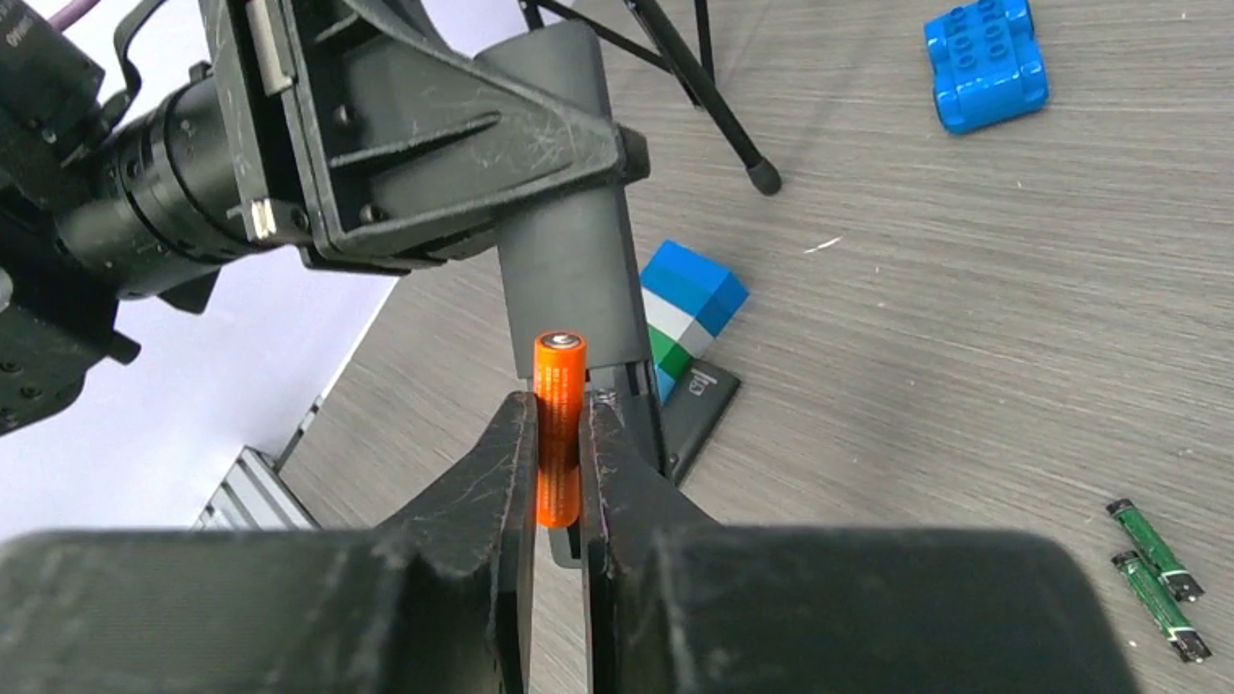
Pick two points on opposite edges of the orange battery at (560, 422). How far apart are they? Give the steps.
Real size ≈ 4.0 cm
Edges: (560, 332), (560, 527)
Size in pixels = 527 − 332 = 195 px
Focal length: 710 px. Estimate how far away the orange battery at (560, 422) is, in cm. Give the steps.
Depth = focal length × real size ÷ size in pixels = 710 × 4.0 ÷ 195 = 14.6 cm
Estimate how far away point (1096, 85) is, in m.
0.399
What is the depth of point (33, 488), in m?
0.650
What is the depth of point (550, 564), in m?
0.472
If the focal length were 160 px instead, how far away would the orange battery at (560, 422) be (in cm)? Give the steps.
Depth = focal length × real size ÷ size in pixels = 160 × 4.0 ÷ 195 = 3.3 cm
